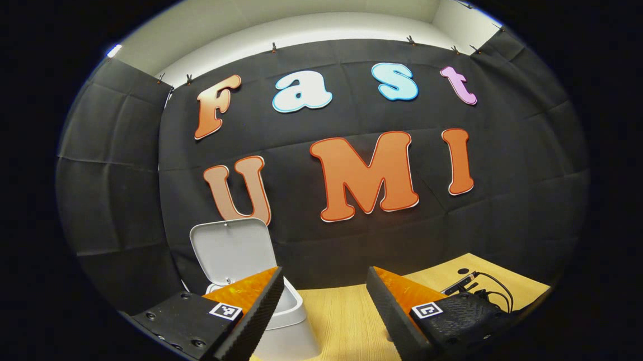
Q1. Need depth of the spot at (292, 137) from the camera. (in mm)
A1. Approximately 307mm.

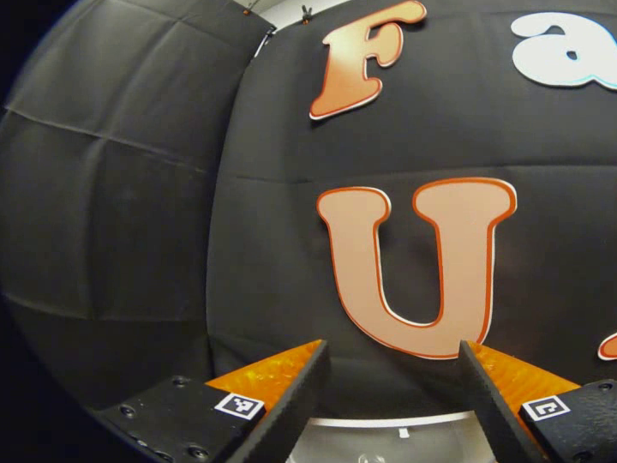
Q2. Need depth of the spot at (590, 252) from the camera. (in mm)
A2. Approximately 196mm.

